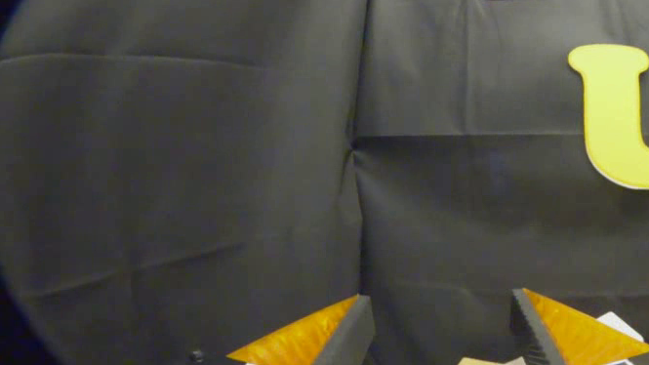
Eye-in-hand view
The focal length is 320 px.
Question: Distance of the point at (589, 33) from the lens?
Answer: approx. 401 mm

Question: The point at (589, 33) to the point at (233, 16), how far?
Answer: approx. 762 mm

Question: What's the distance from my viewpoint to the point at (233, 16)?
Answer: approx. 555 mm

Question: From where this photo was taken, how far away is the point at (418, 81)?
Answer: approx. 707 mm

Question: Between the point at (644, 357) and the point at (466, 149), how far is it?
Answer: approx. 641 mm

